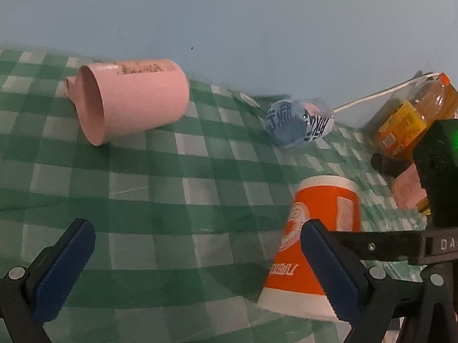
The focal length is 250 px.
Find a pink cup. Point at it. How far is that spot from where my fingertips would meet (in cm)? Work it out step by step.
Where the fingertips would meet: at (195, 211), depth ≈ 13.1 cm
Pink cup: at (133, 102), depth ≈ 19.8 cm
Ahead = object depth - fingertip depth = 19.8 - 13.1 = 6.7 cm
Right of the fingertips ≈ -5.1 cm
Down from the fingertips ≈ -7.2 cm
Distance = √(ahead² + right² + down²) = √(6.7² + (-5.1)² + (-7.2)²) = 11.1 cm
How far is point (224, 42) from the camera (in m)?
0.322
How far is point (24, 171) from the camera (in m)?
0.176
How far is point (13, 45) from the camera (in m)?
0.256
